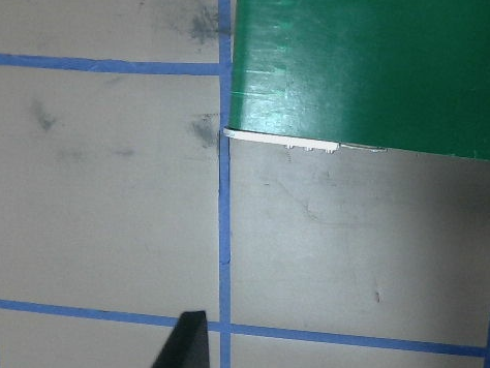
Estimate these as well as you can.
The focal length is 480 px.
[request] The green conveyor belt is on the left or the right of the end effector? Use a full sentence.
[reply] Horizontally, the green conveyor belt is offset from the gripper to the right.
[request] Determine if the end effector, advanced 30 cm along its pointing direction, would still be short of the green conveyor belt.
[reply] No
[request] Up or down, and how much, to bring the fingers in line with the green conveyor belt in the wrist camera picture? Measure in centimeters. Use a full sentence.
[reply] In the wrist camera image, the vertical offset of the green conveyor belt from the gripper's pointing line is 11.8 cm up.
